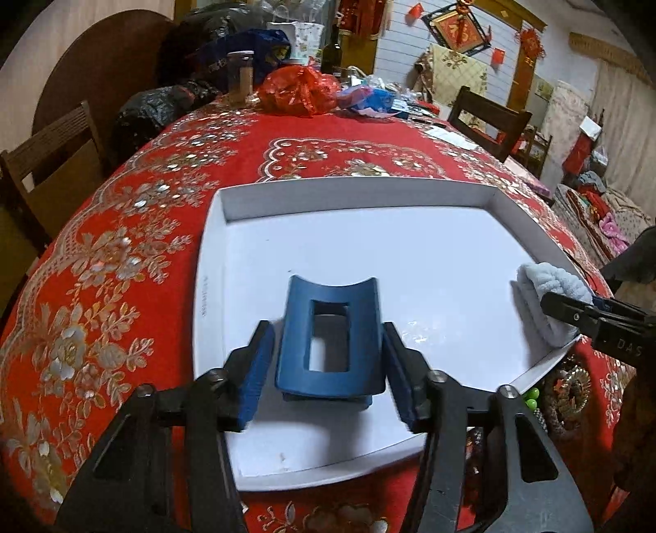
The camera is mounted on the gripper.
Query: The spot at pixel 256,217 nearer to the lens than the spot at pixel 247,335?
Result: no
Query: What is the distance between the camera and the spot at pixel 373,283? Answer in cm. Digits only.
Result: 13.2
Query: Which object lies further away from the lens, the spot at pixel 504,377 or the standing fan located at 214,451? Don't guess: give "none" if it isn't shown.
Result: none
